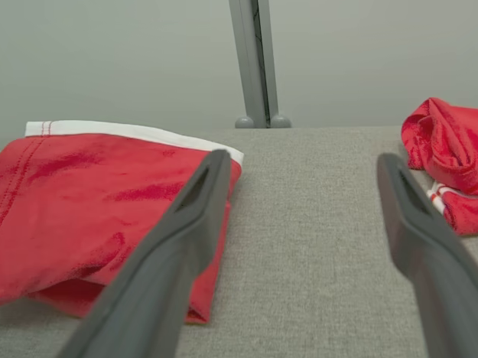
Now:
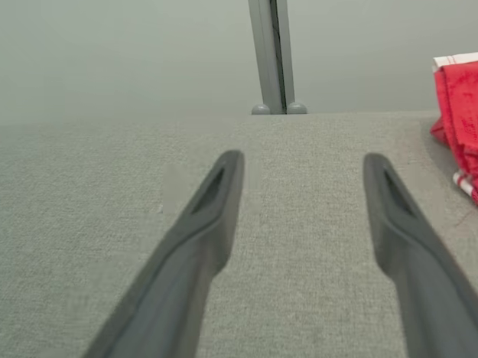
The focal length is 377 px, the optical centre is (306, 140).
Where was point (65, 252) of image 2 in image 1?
hidden
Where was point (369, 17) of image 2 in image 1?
[352, 31]
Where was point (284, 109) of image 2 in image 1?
[267, 122]
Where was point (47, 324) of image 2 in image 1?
[5, 350]
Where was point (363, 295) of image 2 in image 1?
[329, 319]
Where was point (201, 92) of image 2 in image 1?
[184, 104]
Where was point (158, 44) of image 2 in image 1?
[141, 56]
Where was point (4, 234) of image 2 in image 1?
out of view
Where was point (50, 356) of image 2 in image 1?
out of view
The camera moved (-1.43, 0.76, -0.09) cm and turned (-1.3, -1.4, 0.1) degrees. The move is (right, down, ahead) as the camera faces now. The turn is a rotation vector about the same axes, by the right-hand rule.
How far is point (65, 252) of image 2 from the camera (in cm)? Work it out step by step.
Match in image 1: hidden, so can't triangulate
Estimated depth ≈ 25.1 cm
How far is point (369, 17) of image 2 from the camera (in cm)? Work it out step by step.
Match in image 1: (352, 31)
Lens distortion: small
Corrected for the turn = (352, 31) rotated by (1.3, 1.4, -0.1) degrees = (362, 21)
Disparity in x = 362 − 369 = -7 px, too small to triangulate
Estimated depth ≈ 65.4 cm
